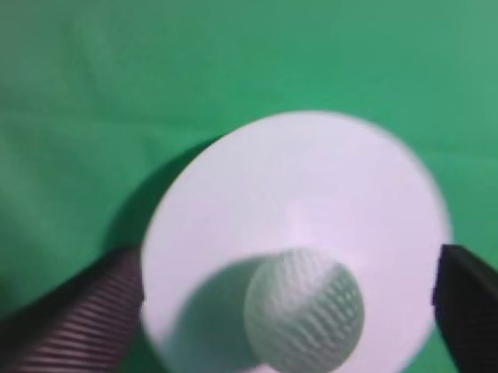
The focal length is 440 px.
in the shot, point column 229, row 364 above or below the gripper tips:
below
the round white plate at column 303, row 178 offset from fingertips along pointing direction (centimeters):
6.1
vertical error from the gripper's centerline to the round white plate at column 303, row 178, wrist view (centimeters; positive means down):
-0.4
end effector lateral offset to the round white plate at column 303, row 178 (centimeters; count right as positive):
0.5
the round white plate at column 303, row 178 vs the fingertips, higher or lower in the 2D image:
higher
